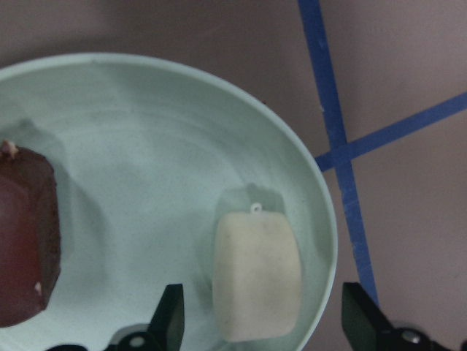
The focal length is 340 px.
- If the cream bun located at <256, 276> is struck on the side facing away from the brown bun located at <25, 235>, which way does it get knocked from the camera's view, right or left?
1: left 2: right
- 1
- Project the centers of the brown bun located at <25, 235> and the cream bun located at <256, 276> onto the image's horizontal axis. Which end of the resulting interval, right or left, comes from the brown bun located at <25, 235>?
1: left 2: right
- 1
